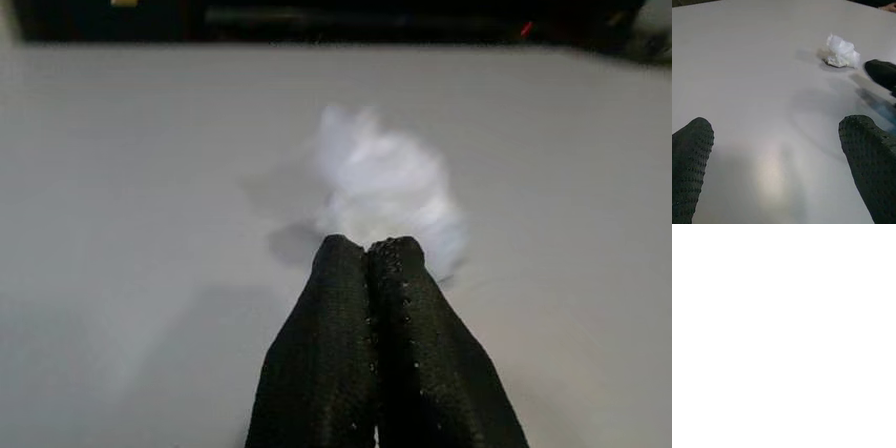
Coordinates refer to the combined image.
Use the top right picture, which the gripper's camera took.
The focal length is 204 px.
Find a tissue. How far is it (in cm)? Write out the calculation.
Location: (840, 52)
Opposite edges: (837, 67), (845, 41)
Size in pixels = √((845 − 837)² + (67 − 41)²) = 27 px
Physical size ≈ 4.5 cm
Distance = focal length × physical size ÷ size in pixels = 204 × 4.5 ÷ 27 = 34.0 cm
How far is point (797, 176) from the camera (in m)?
0.189
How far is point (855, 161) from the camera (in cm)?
8.5
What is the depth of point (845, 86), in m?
0.316
